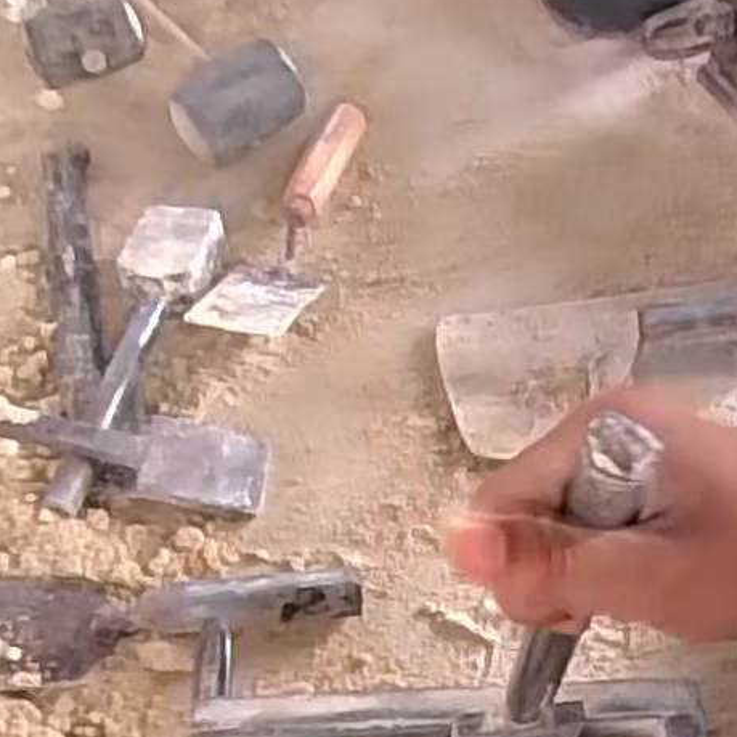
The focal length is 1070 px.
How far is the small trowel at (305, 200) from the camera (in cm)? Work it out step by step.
Edges: (363, 110), (205, 328)
True size ≈ 20.0 cm
Apparent size = √((363 − 205)² + (328 − 110)²) = 269 px
Depth = focal length × true size ÷ apparent size = 1070 × 20.0 ÷ 269 = 79.6 cm
